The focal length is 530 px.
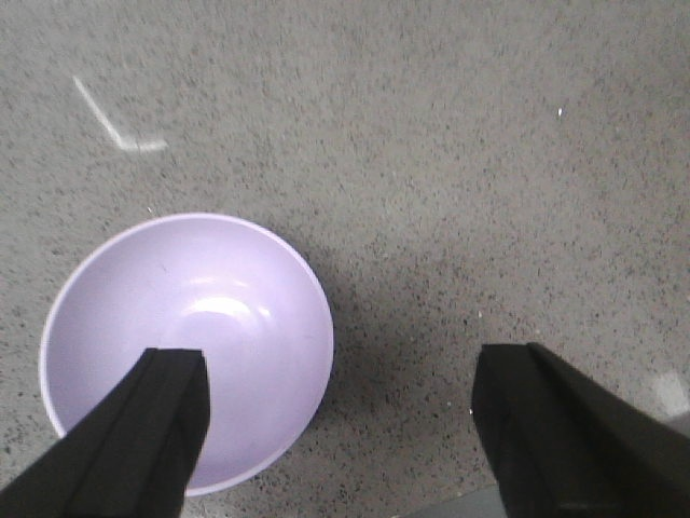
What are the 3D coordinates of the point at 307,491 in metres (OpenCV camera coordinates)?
(-0.021, 0.133, 0.288)

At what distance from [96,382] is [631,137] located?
0.397 m

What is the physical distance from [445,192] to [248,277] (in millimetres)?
151

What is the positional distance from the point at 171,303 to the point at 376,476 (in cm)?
14.8

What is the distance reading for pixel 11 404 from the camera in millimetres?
284

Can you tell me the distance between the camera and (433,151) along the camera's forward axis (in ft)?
1.241

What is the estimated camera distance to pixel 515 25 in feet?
1.423

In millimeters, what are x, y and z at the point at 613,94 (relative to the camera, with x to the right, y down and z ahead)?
(210, -117, 422)

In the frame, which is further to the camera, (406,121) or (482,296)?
(406,121)

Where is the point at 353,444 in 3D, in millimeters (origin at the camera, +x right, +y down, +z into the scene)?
(4, 113, 301)

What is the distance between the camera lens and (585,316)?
34.9 cm

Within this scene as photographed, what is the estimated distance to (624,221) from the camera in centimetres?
38.0

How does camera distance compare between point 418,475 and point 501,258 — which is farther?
point 501,258

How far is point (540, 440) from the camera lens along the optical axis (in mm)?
85

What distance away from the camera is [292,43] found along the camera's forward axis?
0.394 meters

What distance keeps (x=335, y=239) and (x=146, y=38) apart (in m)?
0.198

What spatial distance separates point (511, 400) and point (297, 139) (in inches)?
11.61

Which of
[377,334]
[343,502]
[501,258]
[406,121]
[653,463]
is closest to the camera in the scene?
[653,463]

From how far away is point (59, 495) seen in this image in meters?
0.071

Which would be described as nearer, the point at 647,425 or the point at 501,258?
the point at 647,425

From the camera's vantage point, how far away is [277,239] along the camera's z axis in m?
0.277

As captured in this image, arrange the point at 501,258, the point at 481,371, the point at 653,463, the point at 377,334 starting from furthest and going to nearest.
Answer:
the point at 501,258 > the point at 377,334 > the point at 481,371 > the point at 653,463

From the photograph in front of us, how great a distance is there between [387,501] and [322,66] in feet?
0.951
